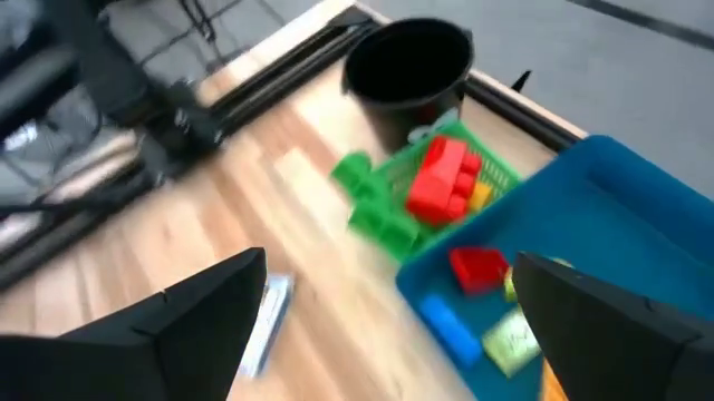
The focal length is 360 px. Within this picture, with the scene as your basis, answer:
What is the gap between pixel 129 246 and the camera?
51.7 centimetres

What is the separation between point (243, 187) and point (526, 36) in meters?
1.783

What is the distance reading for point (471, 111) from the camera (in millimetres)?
488

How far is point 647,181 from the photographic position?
0.333 m

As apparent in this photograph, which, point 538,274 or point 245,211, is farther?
point 245,211

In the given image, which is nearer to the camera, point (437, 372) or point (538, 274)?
point (538, 274)

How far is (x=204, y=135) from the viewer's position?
21.76 inches

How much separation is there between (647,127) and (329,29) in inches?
54.46

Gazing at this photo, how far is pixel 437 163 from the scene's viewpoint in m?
0.376

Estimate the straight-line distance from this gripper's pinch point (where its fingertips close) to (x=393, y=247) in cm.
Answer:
24.4

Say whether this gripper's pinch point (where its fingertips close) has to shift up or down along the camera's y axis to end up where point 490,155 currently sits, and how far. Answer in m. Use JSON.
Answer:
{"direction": "up", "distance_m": 0.067}

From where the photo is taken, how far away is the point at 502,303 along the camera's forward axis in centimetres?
35.7

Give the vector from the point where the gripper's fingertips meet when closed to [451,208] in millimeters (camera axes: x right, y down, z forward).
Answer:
(80, -11, 240)

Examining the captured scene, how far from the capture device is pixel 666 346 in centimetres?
6.0

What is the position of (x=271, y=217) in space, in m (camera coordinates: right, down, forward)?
(-0.114, 0.022, 0.482)

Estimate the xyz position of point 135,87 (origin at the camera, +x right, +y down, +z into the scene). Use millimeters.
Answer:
(-279, -144, 451)

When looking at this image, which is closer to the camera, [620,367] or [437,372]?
[620,367]

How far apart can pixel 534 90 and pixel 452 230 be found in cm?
151.9

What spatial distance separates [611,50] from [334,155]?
5.620 ft

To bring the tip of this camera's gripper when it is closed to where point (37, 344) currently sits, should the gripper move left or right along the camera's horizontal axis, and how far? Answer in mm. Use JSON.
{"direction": "left", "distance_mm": 45}

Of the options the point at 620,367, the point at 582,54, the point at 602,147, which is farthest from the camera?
the point at 582,54

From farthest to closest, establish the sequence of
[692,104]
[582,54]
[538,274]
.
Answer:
[582,54], [692,104], [538,274]

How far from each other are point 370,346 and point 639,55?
1.866 m

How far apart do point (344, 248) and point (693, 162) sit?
1.480 meters

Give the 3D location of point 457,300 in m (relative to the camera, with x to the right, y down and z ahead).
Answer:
(0.102, 0.101, 0.369)

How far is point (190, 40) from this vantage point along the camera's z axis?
2.395 meters

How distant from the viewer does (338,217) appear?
1.498 feet
